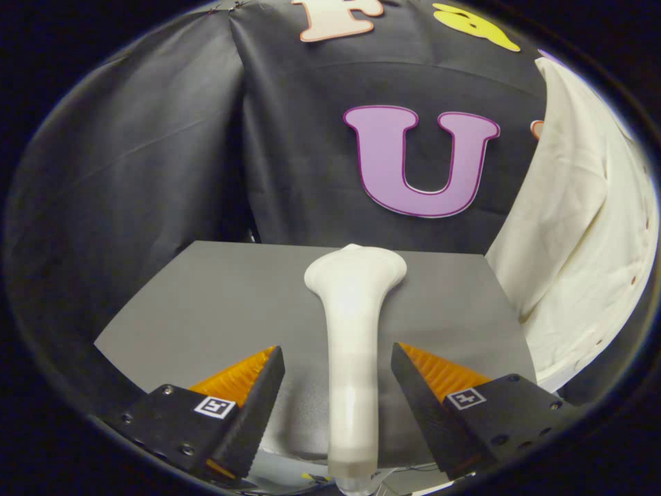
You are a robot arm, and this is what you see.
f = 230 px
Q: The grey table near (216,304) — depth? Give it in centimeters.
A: approximately 23.1 cm
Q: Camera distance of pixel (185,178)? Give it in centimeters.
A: approximately 33.3 cm
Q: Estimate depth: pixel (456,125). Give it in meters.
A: approximately 0.341 m
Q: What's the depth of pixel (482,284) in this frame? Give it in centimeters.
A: approximately 22.6 cm
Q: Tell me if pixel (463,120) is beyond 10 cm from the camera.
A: yes
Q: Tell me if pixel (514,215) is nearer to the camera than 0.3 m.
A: yes
